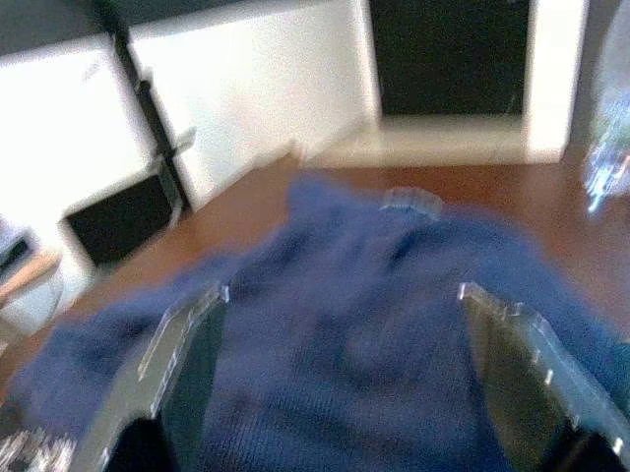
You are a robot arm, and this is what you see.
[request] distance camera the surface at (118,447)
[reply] Approx. 6.1 cm.
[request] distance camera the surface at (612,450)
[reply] Approx. 6.4 cm.
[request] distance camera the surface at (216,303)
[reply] Approx. 10.2 cm.
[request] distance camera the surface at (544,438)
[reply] Approx. 7.2 cm.
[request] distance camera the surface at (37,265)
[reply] Approx. 72.1 cm.
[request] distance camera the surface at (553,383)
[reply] Approx. 7.2 cm.
